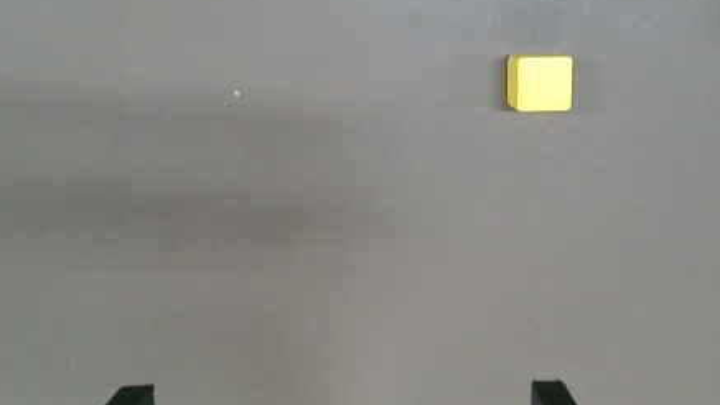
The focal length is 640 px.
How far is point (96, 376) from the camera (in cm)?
69.4
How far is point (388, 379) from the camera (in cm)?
69.4
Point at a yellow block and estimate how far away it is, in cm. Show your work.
Position in the image: (537, 78)
Edge pixels: (508, 83), (572, 83)
Span in the image = 572 - 508 = 64 px
True span ≈ 5.8 cm
Distance from the camera = focal length × true span / span in the image = 640 × 5.8 / 64 = 58.0 cm
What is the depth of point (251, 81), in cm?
62.5
